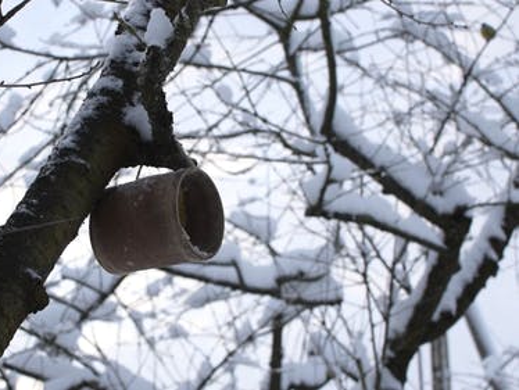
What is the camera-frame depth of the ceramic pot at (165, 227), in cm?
283.0
